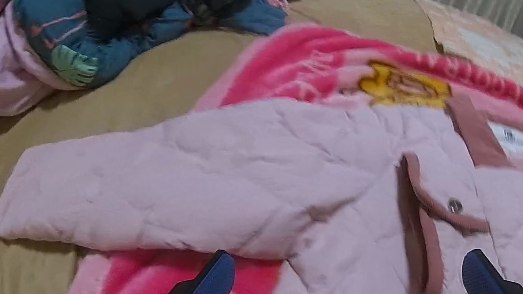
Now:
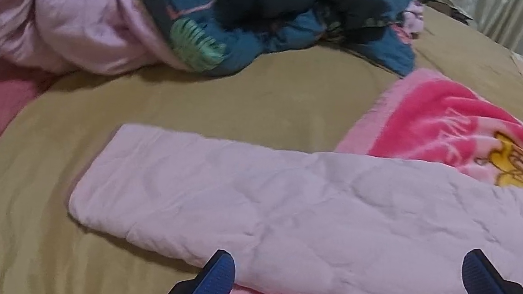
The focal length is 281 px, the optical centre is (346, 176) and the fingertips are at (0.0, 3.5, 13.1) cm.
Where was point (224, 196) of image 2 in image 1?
[82, 179]
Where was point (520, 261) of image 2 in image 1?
[381, 179]
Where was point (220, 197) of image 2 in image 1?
[79, 181]
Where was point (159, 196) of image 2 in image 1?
[41, 196]
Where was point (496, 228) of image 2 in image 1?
[343, 148]
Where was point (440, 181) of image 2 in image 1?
[264, 114]
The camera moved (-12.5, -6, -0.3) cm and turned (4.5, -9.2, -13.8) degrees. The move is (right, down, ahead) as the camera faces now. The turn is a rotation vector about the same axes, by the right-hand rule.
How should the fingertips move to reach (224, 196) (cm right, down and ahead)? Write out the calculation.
Match in image 1: (82, 179)
Lens distortion: too large to triangulate
Depth by eye ≈ 24.1 cm
Right of the camera ≈ -11.2 cm
Down from the camera ≈ 1.8 cm
From the fingertips = (right, down, depth) − fingertips = (-11.2, 1.8, 24.1) − (0.0, 3.5, 13.1) = (-11.2, -1.7, 11.0) cm
Between the fingers? no
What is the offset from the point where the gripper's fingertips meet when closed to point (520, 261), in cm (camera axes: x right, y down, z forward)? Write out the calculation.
Match in image 1: (381, 179)
Lens distortion: too large to triangulate
Depth by eye ≈ 26.0 cm
Right of the camera ≈ 19.6 cm
Down from the camera ≈ 9.5 cm
From the fingertips = (right, down, depth) − fingertips = (19.6, 9.5, 26.0) − (0.0, 3.5, 13.1) = (19.6, 6.0, 12.9) cm
Between the fingers? no
